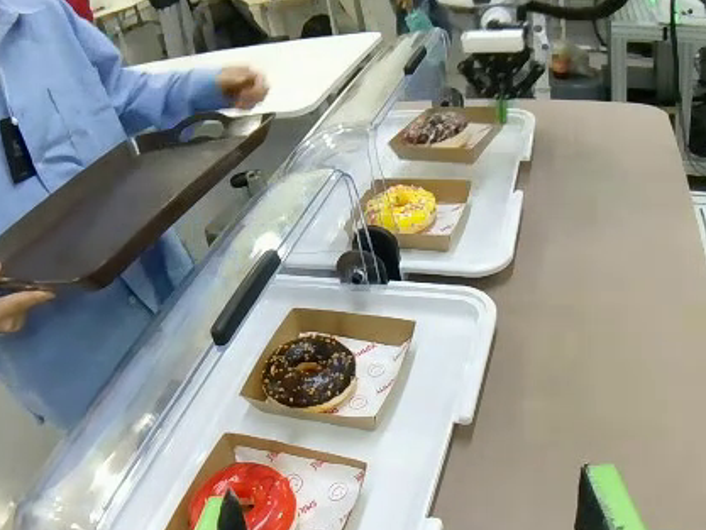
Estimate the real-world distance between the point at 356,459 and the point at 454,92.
0.71 m
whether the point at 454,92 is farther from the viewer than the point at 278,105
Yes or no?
no
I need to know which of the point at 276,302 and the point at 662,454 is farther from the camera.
the point at 276,302
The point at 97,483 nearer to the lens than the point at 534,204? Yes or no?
yes
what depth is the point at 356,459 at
0.52 m
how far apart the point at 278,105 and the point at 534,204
0.69 m
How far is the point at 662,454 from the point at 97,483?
0.45 m
